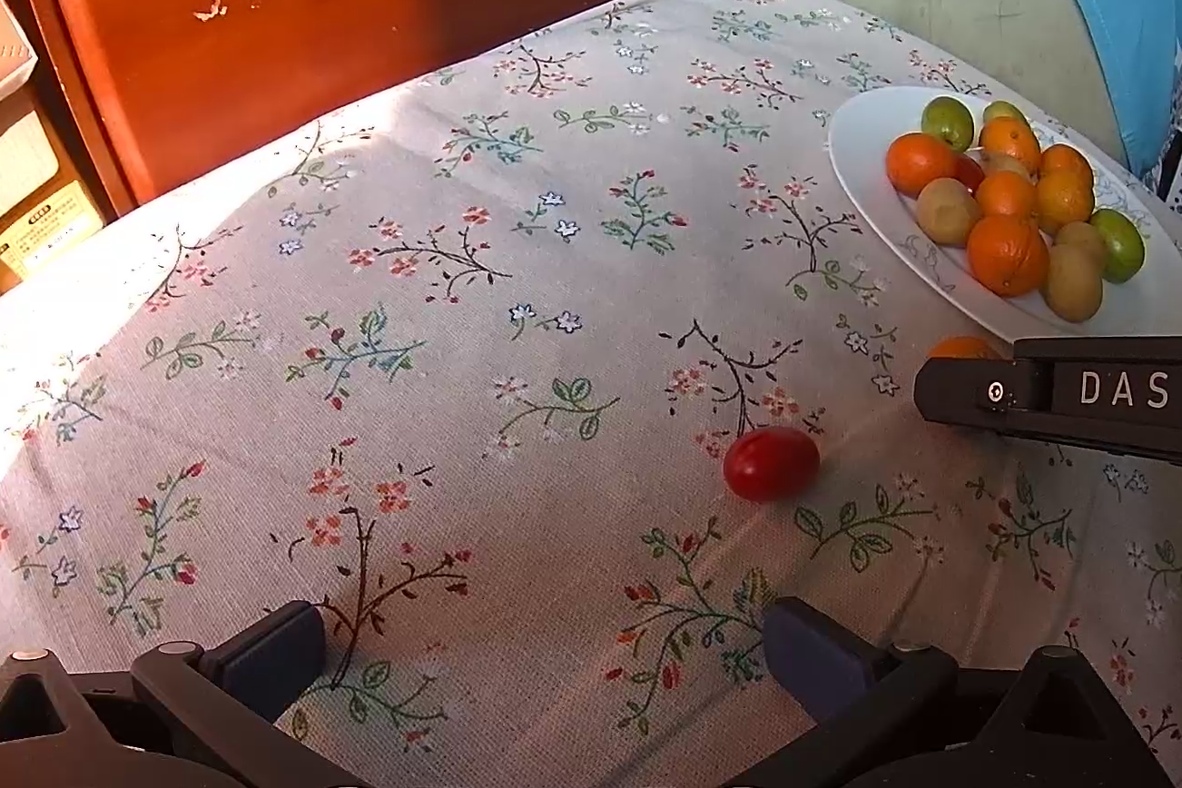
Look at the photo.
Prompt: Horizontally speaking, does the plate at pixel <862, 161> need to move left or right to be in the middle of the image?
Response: left

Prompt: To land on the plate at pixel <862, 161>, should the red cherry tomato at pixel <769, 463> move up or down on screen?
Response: up

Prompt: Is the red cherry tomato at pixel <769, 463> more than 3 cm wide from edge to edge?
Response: no

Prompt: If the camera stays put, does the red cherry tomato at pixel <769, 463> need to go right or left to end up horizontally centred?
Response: left

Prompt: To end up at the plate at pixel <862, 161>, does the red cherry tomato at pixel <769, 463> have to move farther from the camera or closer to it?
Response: farther

